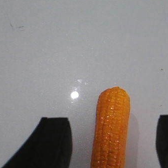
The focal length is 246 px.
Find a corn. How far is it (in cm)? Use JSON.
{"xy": [110, 138], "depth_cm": 28.9}
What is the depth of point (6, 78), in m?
0.406
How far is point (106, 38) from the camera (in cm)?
44.5
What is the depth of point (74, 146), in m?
0.332
